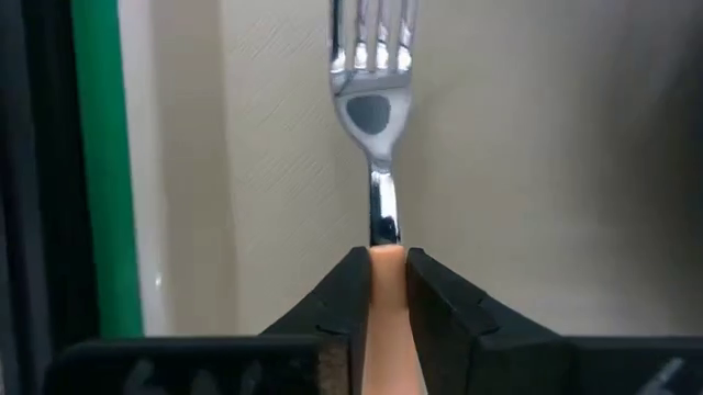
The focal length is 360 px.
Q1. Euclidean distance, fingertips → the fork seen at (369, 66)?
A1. Around 6.1 cm, I'd say.

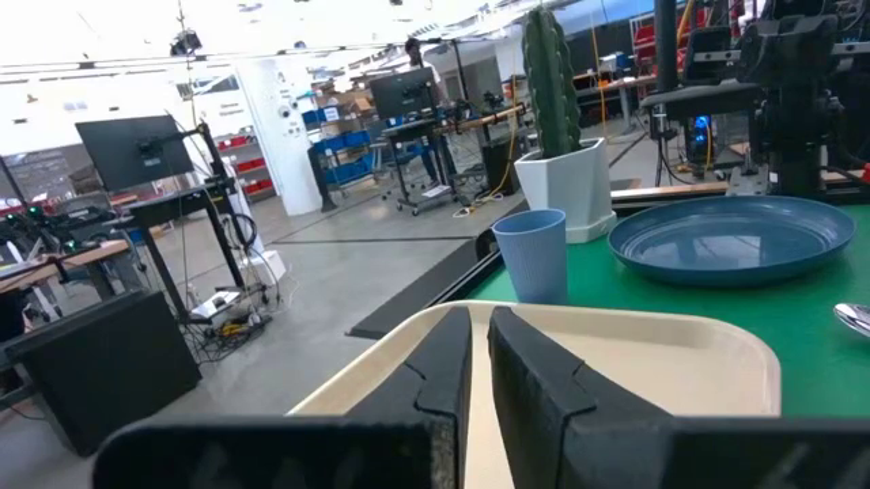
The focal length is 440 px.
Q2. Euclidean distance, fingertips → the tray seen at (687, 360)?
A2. Around 33.8 cm, I'd say.

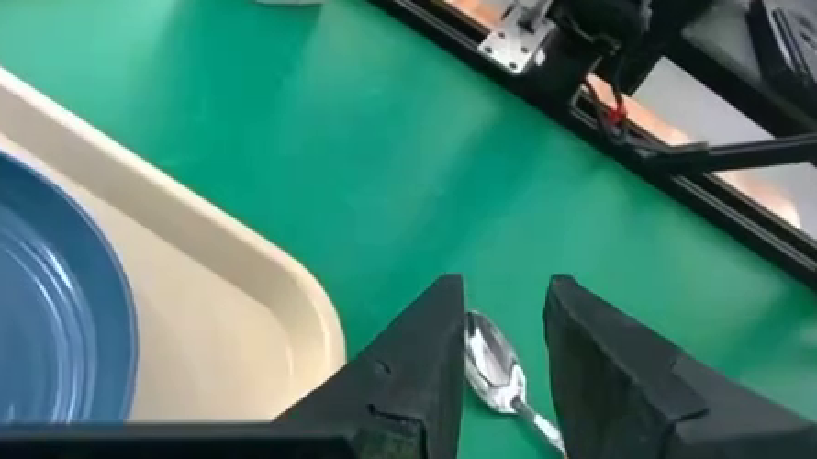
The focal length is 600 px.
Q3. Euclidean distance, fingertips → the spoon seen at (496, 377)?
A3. Around 25.3 cm, I'd say.

